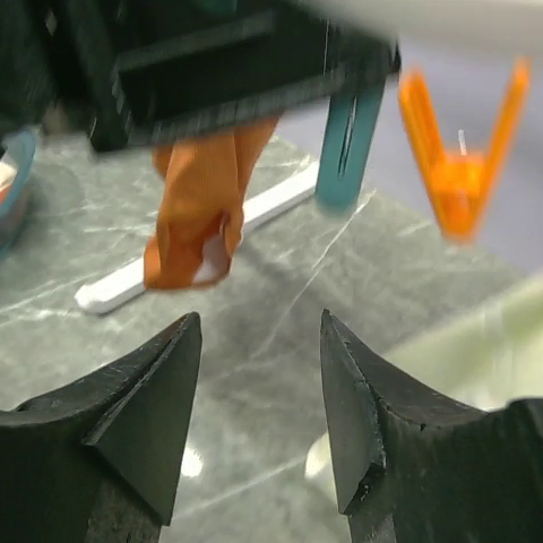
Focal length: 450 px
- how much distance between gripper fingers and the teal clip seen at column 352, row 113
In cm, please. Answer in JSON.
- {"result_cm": 7.4}
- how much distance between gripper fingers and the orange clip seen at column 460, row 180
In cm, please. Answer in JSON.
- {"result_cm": 8.0}
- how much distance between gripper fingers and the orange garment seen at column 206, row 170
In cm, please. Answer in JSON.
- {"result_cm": 16.6}
